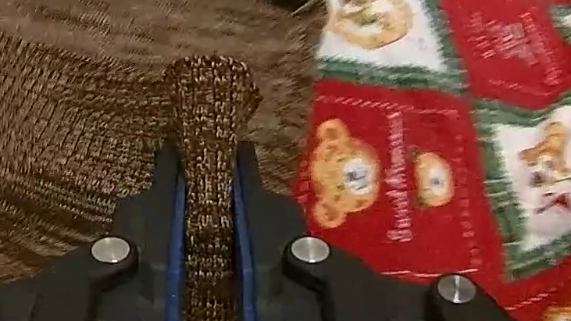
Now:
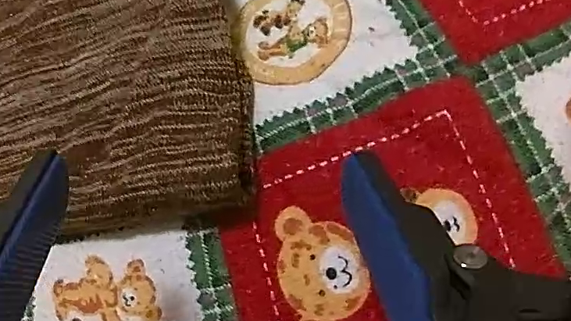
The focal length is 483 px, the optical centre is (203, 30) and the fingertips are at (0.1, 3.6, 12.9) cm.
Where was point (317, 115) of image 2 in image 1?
[367, 73]
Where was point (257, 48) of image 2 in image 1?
[336, 9]
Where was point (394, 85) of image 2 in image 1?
[424, 81]
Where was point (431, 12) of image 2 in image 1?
[461, 53]
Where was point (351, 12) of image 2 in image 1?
[410, 21]
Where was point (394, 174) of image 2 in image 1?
[410, 133]
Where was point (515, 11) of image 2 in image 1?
[509, 84]
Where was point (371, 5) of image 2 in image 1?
[424, 26]
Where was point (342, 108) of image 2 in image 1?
[387, 76]
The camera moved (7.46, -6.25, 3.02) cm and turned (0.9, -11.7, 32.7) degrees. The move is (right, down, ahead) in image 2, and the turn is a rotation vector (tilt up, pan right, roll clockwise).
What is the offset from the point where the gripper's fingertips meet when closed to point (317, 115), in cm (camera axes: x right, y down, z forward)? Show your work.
Match in image 1: (367, 73)
Lens distortion: small
Corrected for the turn = (367, 73) rotated by (-0.9, 11.7, -32.7) degrees = (481, -49)
Parallax in x = 481 - 317 = 164 px
Pixels from centre = 481 - 203 = 278 px
Depth = (focal length * move right - pixels from centre * move ahead) / parallax = (483 * 7.46 - 278 * 3.02) / 164 = (3603.18 - 839.56) / 164 = 2763.62 / 164 = 16.9 cm
Right of the camera: about 4.1 cm
Down from the camera: about 3.1 cm
From the fingertips = (right, down, depth) - fingertips = (4.1, 3.1, 16.9) - (0.1, 3.6, 12.9) = (4.0, -0.5, 4.0) cm
Between the fingers? no
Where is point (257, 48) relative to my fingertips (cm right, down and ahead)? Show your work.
Match in image 1: (336, 9)
Lens distortion: small
Corrected for the turn = (336, 9) rotated by (-0.9, 11.7, -32.7) degrees = (410, -87)
Parallax in x = 410 - 257 = 153 px
Pixels from centre = 410 - 203 = 207 px
Depth = (focal length * move right - pixels from centre * move ahead) / parallax = (483 * 7.46 - 207 * 3.02) / 153 = (3603.18 - 625.14) / 153 = 2978.04 / 153 = 19.5 cm
Right of the camera = (x - centre x) * depth / focal length = (257 - 203) * 19.5 / 483 = 2.2 cm
Down from the camera = (y - centre y) * depth / focal length = (48 - 30) * 19.5 / 483 = 0.7 cm
From the fingertips = (right, down, depth) - fingertips = (2.2, 0.7, 19.5) - (0.1, 3.6, 12.9) = (2.1, -2.9, 6.6) cm
Between the fingers? no
